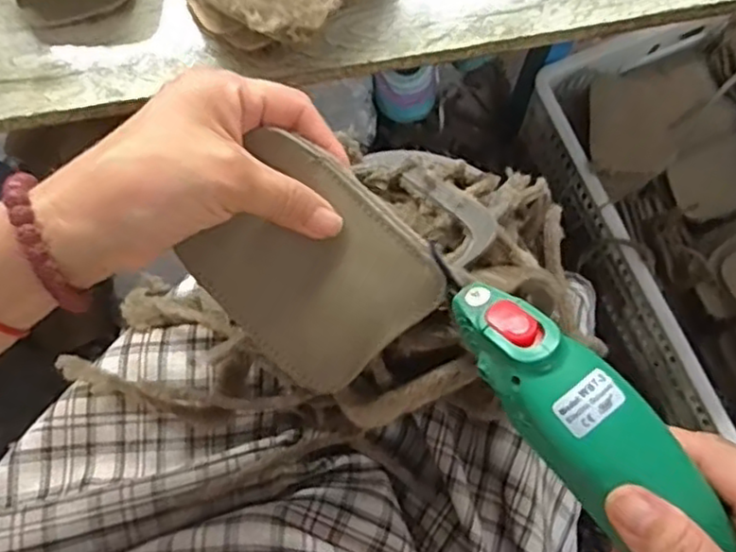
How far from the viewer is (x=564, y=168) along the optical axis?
0.863 m

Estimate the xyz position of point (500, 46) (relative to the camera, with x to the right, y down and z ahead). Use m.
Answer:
(0.088, -0.152, 0.449)

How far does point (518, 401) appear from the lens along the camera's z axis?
0.263 meters

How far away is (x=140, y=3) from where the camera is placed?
45.9cm

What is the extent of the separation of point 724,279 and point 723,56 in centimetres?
29.1

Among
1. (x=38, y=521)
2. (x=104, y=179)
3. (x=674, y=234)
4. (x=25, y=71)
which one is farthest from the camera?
(x=674, y=234)

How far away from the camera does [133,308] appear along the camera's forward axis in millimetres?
419

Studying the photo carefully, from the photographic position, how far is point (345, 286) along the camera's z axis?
307 millimetres

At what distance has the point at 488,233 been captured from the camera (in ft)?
1.156

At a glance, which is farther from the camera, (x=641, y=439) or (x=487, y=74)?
(x=487, y=74)

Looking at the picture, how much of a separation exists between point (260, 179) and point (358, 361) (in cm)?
10.0

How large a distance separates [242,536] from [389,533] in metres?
0.084

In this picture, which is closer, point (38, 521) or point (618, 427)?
point (618, 427)

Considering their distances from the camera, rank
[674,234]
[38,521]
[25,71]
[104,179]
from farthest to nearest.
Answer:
[674,234], [25,71], [38,521], [104,179]

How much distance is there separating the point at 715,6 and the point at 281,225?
343mm

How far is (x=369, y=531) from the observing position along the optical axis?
0.383 m

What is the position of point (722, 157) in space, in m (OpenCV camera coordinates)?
(0.449, -0.151, 0.861)

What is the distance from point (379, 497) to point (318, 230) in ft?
0.597

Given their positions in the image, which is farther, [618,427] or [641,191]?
[641,191]

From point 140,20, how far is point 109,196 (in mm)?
265

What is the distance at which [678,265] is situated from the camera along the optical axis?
821mm

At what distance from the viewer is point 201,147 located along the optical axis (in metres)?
0.257

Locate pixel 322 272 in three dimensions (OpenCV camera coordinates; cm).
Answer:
(-2.1, -0.1, 30.7)
